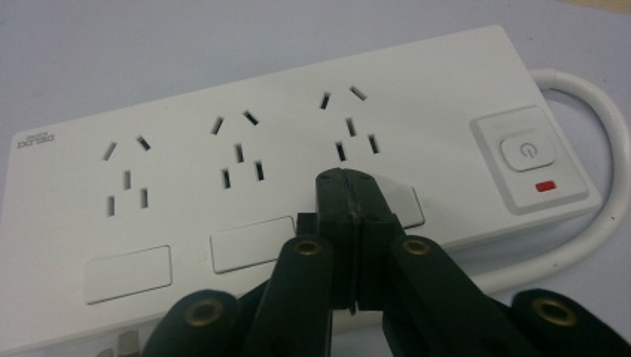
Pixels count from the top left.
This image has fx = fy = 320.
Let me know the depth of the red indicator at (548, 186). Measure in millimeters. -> About 110 mm.
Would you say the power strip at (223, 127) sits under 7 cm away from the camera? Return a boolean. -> False
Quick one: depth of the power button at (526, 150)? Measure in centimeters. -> Approximately 11.5 cm.
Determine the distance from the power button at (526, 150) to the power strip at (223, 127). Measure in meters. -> Approximately 0.113 m.
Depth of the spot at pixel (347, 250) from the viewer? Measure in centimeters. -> Around 7.8 cm.
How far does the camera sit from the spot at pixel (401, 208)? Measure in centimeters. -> Somewhere near 11.2 cm.
